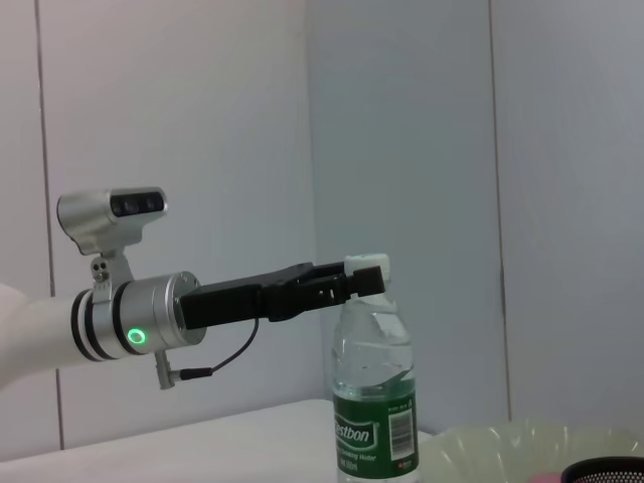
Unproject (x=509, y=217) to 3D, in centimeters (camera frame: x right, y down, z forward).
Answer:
(18.9, -2.7, 63.8)

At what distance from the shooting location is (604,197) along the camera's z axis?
54.5 cm

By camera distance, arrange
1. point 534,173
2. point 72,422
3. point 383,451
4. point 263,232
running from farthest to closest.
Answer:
point 263,232 → point 72,422 → point 534,173 → point 383,451

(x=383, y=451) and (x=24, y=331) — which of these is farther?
(x=24, y=331)

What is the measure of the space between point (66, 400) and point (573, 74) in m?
0.69

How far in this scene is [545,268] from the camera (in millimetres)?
603

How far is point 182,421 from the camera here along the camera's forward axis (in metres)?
0.86

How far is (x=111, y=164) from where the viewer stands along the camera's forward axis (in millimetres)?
808

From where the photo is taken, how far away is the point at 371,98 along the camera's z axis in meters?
0.83

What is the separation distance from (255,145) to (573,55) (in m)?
0.49

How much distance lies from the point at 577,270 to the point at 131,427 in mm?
593

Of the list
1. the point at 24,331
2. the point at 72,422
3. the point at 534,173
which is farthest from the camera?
the point at 72,422

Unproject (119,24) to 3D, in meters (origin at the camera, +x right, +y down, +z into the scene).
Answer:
(-0.278, -0.291, 0.818)

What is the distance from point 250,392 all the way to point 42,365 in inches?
18.03

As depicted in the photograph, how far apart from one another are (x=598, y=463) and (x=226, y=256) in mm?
632

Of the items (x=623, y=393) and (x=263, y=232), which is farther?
(x=263, y=232)

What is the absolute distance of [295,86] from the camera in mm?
962

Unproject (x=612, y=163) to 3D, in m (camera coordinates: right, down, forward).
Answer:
(0.248, -0.070, 0.537)

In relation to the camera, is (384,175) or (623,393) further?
(384,175)

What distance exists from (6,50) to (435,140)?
527 mm

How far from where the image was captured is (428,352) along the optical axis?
0.76m

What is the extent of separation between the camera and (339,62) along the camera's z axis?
89.6cm

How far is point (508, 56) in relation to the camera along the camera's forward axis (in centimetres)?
62.9
